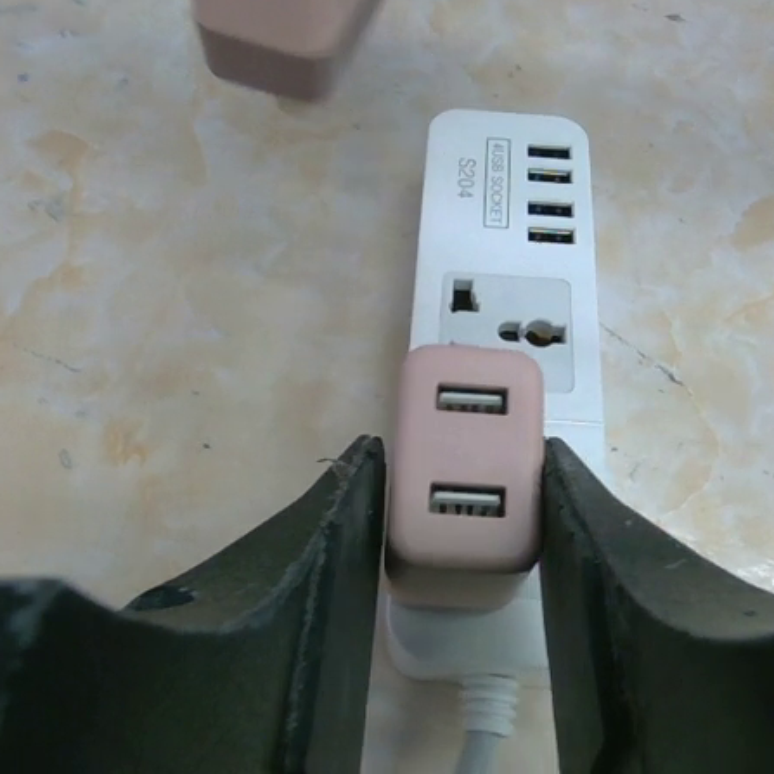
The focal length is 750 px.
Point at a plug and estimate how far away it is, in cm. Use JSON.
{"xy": [464, 535], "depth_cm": 11.8}
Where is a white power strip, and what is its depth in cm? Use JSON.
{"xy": [504, 250], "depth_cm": 20.0}
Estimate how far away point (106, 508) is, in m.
0.192
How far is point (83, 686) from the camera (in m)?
0.038
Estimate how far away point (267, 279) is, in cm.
22.9
